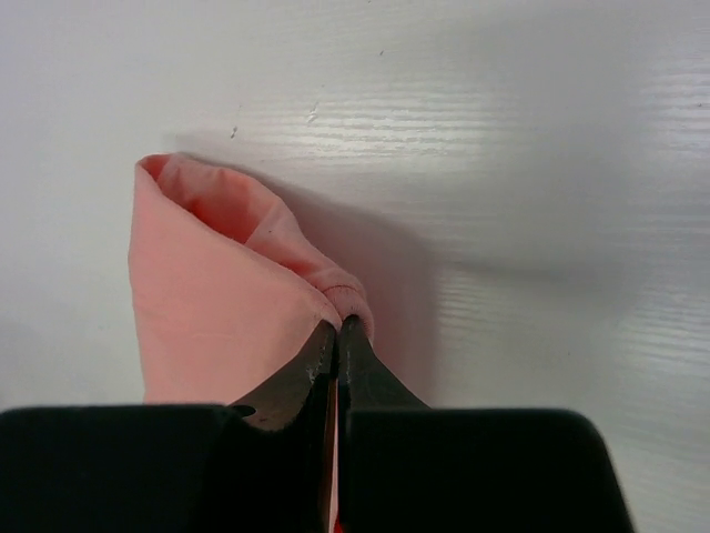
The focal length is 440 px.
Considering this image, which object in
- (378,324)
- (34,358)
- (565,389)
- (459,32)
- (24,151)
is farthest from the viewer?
(34,358)

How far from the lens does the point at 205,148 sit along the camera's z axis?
8.29 inches

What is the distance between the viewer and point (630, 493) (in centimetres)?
16.7

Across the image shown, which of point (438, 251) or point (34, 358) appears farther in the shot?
point (34, 358)

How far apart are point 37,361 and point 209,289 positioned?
0.28 m

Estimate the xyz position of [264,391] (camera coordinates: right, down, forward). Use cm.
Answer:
(-1.8, 2.4, 8.6)

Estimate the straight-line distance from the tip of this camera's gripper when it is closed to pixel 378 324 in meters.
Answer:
0.05

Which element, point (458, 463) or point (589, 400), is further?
point (589, 400)

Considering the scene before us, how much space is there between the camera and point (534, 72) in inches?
5.50

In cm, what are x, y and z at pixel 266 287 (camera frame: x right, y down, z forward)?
(-3.3, 0.6, 16.1)

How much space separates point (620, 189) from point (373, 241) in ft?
0.30

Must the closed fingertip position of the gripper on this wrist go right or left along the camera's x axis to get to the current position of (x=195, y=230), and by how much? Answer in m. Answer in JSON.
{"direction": "left", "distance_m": 0.061}

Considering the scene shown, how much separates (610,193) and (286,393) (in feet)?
0.40

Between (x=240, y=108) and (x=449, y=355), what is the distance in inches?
5.59

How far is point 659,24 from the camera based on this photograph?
12.3cm

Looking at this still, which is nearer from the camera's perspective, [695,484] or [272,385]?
[272,385]

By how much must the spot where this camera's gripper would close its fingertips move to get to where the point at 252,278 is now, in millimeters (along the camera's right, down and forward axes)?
(-34, -16, 16)

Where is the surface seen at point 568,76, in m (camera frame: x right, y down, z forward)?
(0.066, -0.061, 0.136)

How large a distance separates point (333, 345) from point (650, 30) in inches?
4.98

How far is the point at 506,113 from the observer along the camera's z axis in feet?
0.48

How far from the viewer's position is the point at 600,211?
143 millimetres

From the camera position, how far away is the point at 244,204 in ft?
0.64

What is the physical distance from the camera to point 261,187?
193mm

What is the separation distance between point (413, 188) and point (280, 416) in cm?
11.8

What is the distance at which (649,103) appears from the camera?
0.13m

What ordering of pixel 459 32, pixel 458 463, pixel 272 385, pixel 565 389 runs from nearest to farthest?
pixel 458 463
pixel 272 385
pixel 459 32
pixel 565 389

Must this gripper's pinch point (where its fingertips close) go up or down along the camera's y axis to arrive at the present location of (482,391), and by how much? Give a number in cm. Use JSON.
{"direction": "down", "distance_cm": 3.2}
